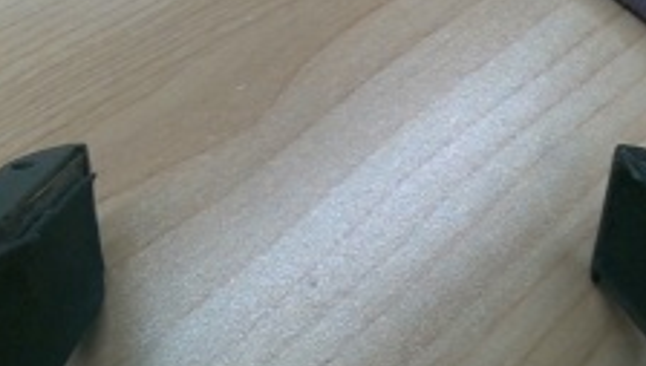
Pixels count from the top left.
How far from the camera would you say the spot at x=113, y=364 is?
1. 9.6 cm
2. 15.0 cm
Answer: 1.
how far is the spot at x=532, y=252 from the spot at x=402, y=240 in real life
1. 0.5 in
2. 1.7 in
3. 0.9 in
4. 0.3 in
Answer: 3.
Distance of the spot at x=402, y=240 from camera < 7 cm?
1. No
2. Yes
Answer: 1.
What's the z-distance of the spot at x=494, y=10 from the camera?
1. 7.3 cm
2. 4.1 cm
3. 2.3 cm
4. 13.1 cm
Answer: 4.
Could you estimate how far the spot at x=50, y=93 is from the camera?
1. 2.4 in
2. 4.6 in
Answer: 2.
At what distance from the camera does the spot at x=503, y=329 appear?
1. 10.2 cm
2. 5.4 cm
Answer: 1.
